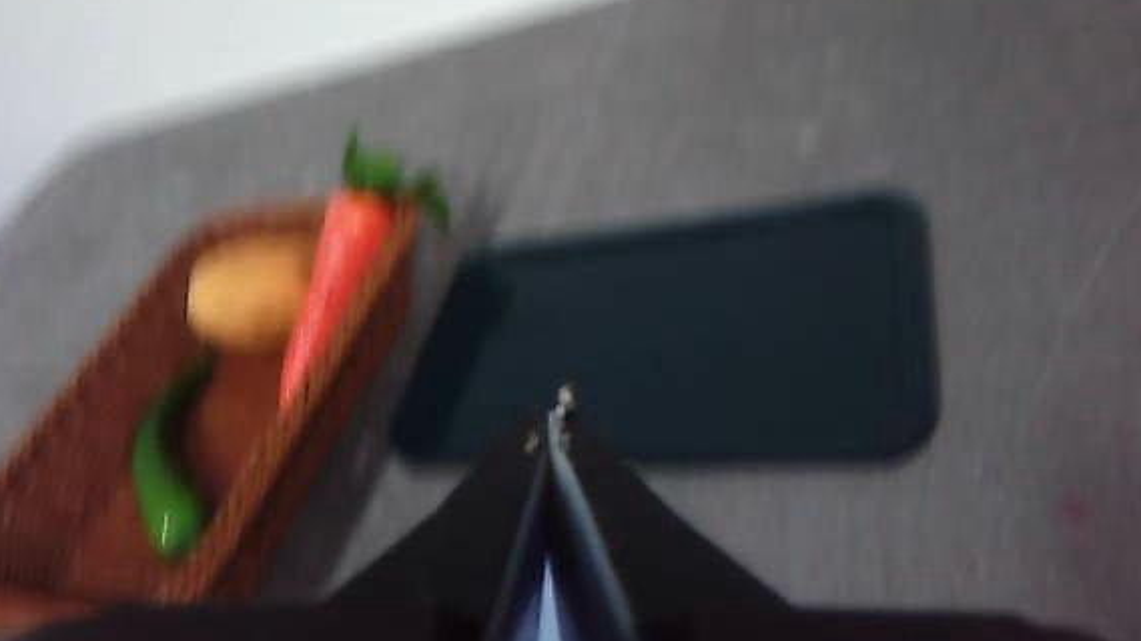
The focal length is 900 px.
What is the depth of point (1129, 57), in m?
0.469
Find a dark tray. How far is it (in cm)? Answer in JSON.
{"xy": [696, 331], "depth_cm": 44.8}
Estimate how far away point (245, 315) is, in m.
0.520
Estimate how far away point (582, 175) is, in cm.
59.0
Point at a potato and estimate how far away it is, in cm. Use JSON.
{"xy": [249, 287], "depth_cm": 52.2}
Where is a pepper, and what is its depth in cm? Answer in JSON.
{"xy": [169, 481], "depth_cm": 48.3}
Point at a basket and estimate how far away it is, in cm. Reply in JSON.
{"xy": [53, 533], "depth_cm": 49.7}
